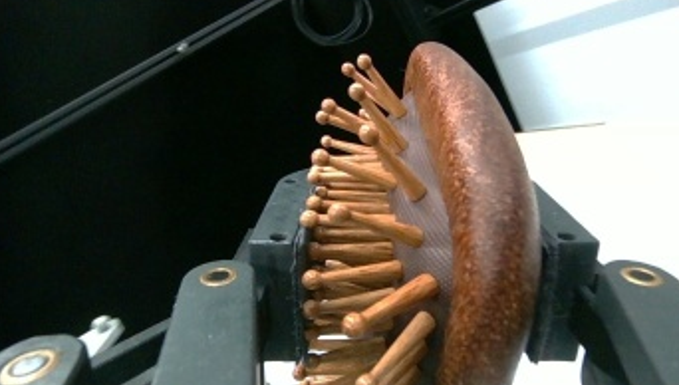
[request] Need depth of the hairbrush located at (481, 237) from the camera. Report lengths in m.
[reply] 0.065 metres
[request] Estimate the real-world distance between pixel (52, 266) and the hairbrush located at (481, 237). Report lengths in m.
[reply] 1.270 metres
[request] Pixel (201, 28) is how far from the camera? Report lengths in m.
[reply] 1.219 metres
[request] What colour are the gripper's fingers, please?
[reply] The gripper's fingers are dark grey, close to black.
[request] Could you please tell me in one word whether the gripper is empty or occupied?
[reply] Occupied
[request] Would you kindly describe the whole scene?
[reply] A hairbrush with a glossy brown back and wooden, round-tipped bristles is held between the two jaws of a gripper. The background is mostly black on the left, with a dark cable loop near the top, while a bright, pale surface is visible on the right.
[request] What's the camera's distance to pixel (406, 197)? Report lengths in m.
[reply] 0.093 metres
